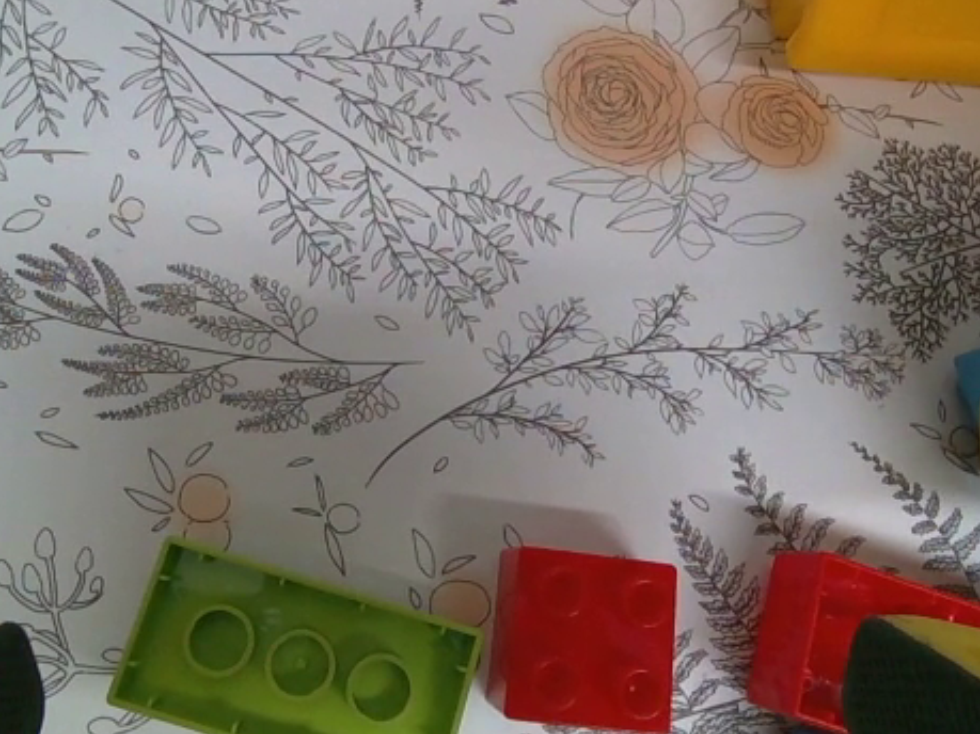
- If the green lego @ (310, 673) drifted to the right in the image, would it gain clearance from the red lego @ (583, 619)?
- no
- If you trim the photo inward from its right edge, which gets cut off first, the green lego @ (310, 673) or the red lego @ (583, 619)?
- the red lego
